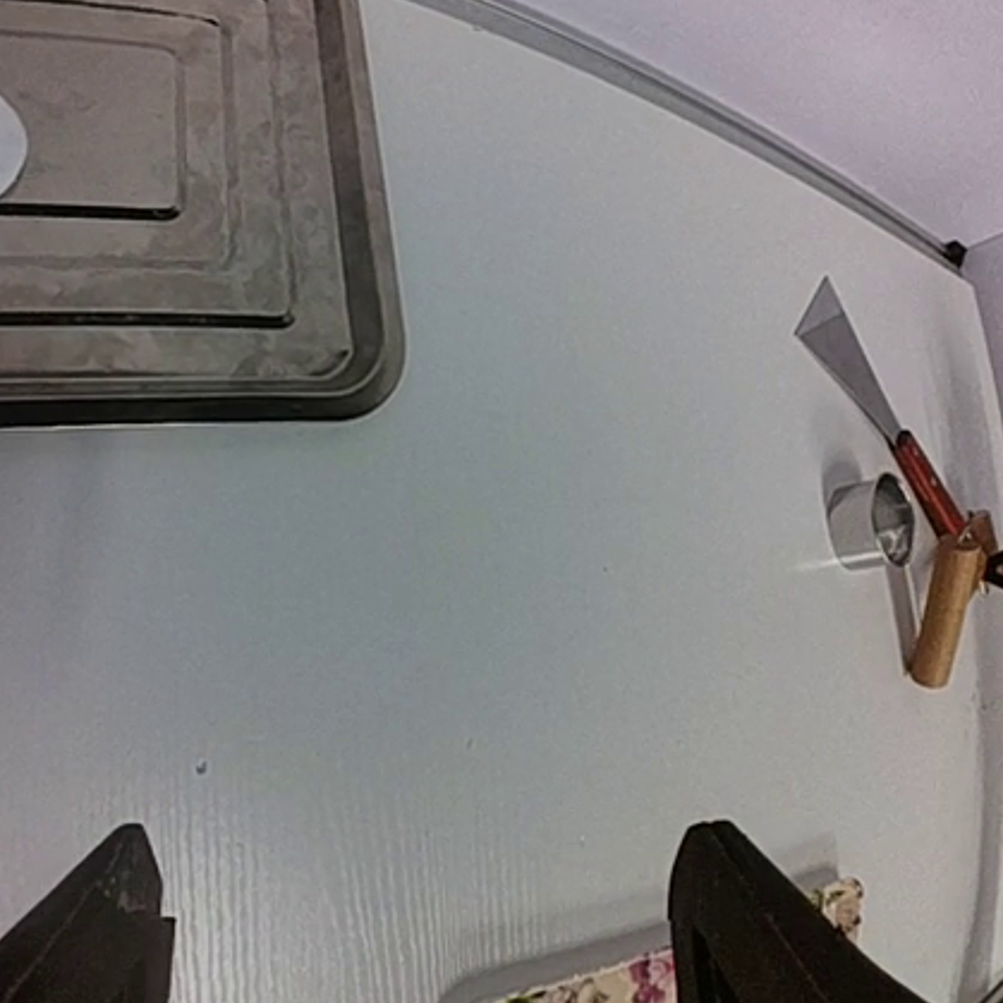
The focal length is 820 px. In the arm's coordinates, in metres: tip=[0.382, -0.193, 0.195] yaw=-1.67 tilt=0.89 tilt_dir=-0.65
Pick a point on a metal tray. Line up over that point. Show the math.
Metal tray: at (180, 264)
Where the gripper would land: (123, 745)
Error right in the image ~ 0.007 m
Error up in the image ~ 0.177 m
Image right, in the arm's axes = (cos(yaw), sin(yaw)) = (cos(-1.67), sin(-1.67)) = (-0.099, -0.995)
Image up, in the arm's axes = (-sin(yaw), cos(yaw)) = (0.995, -0.099)
Move = error right * image right + error up * image up = 0.007 * (-0.099, -0.995) + 0.177 * (0.995, -0.099) = (0.175, -0.024) m
Goal = tip + move = (0.382, -0.193) + (0.175, -0.024) = (0.557, -0.217) m
Distance to move = sqrt(0.175**2 + (-0.024)**2) = 0.177 m
Already lined up (within 0.02 m)? 0.177 >= 0.02, so no
